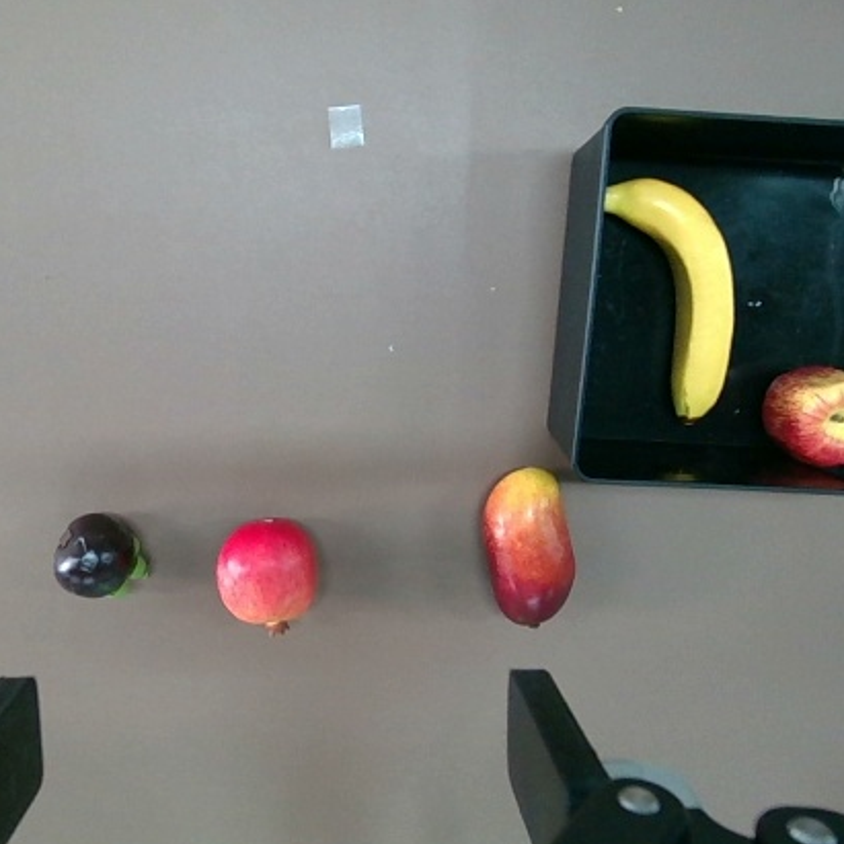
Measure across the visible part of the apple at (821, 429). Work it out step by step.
Actual span ~ 7.3 cm
Edge pixels: (821, 366), (821, 467)
Span in pixels = 467 - 366 = 101 px
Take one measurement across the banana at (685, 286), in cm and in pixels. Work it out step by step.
Actual span ~ 16.1 cm
Edge pixels: (648, 179), (722, 388)
Span in pixels = sqrt((722 - 648)**2 + (388 - 179)**2) = 222 px
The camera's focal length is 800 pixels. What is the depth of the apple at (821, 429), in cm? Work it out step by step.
Distance = focal length * actual span / span in pixels = 800 * 7.3 / 101 = 57.8 cm
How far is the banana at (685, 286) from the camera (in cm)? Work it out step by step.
Distance = focal length * actual span / span in pixels = 800 * 16.1 / 222 = 58.0 cm
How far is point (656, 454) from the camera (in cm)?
59.0
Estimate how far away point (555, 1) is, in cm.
57.5
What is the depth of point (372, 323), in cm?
60.9
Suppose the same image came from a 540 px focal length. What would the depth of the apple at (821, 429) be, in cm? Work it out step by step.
Distance = focal length * actual span / span in pixels = 540 * 7.3 / 101 = 39.0 cm
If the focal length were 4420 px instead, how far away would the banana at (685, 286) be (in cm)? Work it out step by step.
Distance = focal length * actual span / span in pixels = 4420 * 16.1 / 222 = 320.5 cm
